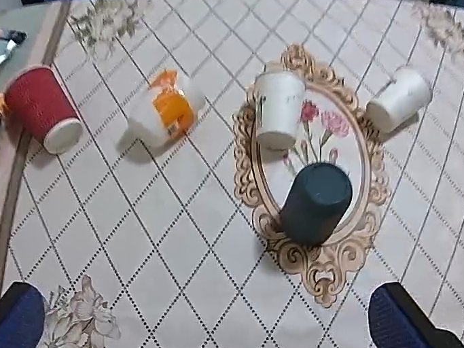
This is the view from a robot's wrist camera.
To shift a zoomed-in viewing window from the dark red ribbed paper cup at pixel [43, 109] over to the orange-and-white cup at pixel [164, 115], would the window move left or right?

right

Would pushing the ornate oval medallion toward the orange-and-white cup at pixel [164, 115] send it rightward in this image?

no

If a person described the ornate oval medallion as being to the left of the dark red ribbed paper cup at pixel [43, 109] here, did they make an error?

yes

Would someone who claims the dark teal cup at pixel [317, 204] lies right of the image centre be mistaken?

no

